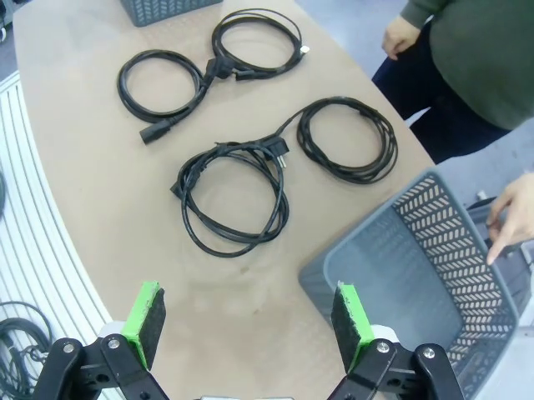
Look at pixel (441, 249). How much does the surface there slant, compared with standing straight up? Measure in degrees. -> 2
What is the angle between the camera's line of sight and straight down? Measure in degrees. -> 20
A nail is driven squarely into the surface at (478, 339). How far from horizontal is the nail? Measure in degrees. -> 3
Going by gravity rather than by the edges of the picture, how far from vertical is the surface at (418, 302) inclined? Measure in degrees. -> 90
